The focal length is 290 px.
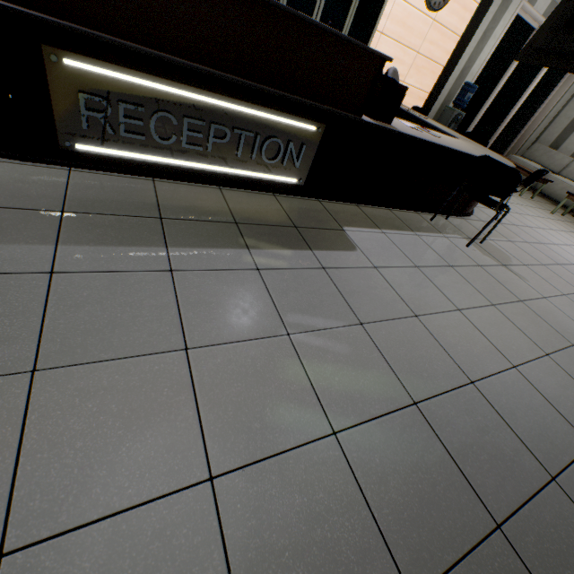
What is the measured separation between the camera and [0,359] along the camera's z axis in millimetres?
977

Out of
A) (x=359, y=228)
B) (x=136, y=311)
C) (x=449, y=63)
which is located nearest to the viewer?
(x=136, y=311)

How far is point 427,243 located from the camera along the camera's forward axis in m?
2.97

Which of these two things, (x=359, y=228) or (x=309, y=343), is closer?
(x=309, y=343)

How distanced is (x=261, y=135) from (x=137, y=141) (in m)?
0.88

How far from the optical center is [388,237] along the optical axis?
2.77m

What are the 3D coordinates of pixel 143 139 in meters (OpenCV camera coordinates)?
(-0.95, -0.98, 1.91)

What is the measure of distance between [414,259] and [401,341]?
1.15 metres

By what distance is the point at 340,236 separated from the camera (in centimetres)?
245

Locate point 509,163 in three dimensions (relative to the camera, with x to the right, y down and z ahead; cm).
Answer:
(304, -168, 392)

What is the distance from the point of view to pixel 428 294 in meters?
2.22

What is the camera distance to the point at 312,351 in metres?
1.44

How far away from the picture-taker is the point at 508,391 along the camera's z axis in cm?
170

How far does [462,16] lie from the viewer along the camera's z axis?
217 inches

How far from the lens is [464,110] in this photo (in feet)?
24.0

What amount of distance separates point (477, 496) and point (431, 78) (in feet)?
25.2

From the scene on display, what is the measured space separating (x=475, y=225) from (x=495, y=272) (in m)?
1.34

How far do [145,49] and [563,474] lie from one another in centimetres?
309

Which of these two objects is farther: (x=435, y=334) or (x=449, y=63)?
(x=449, y=63)

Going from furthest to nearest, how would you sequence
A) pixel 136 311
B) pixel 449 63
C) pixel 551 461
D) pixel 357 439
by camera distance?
1. pixel 449 63
2. pixel 551 461
3. pixel 136 311
4. pixel 357 439

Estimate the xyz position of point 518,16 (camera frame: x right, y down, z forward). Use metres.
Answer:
(4.94, -5.76, 6.11)

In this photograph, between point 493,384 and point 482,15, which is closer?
point 493,384

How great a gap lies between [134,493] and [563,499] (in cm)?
178
